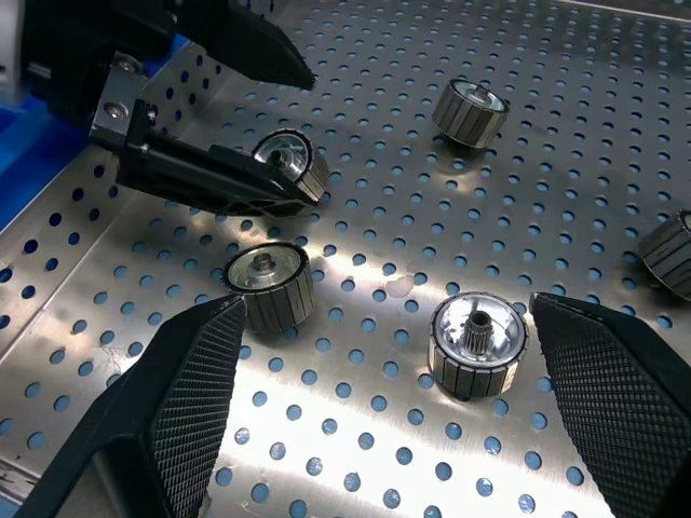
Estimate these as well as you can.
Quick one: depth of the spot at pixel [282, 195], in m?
0.194
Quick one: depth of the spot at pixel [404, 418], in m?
0.184
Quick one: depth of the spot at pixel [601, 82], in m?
0.312
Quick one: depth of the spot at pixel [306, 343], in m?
0.201
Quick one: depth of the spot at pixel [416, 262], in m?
0.227
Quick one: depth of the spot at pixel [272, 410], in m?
0.185
